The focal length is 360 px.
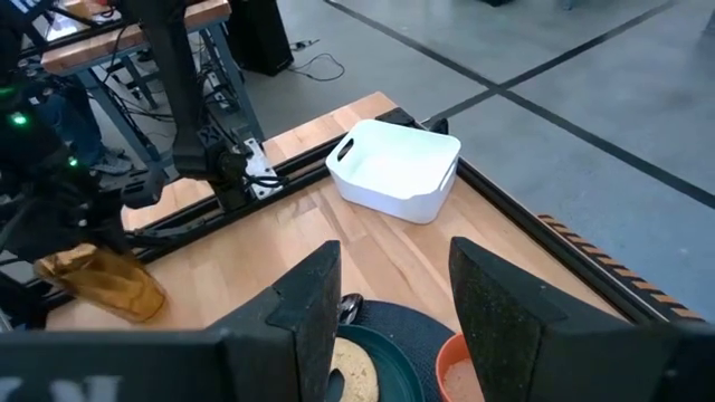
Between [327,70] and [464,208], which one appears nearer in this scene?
[464,208]

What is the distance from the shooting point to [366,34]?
3.113 meters

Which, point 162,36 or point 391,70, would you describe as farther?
point 391,70

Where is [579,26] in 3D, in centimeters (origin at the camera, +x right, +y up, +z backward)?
(160.0, 124.1, -259.2)

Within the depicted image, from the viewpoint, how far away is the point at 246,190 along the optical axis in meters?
0.651

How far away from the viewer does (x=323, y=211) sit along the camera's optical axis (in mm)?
642

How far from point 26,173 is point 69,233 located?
6.6 cm

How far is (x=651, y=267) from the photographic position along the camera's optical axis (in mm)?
1302

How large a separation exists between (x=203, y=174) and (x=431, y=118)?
1.767 m

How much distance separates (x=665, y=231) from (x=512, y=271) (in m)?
1.745

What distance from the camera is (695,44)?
7.156 feet

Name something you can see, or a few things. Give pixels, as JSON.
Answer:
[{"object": "glass", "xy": [106, 283]}]

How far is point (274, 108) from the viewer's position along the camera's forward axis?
2.512 meters

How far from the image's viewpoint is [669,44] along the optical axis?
223.1 cm

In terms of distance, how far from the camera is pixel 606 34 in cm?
244.9

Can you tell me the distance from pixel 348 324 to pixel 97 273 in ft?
1.051

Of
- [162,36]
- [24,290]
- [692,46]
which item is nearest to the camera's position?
[162,36]

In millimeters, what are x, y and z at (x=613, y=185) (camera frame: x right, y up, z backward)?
(1120, 56, -1572)
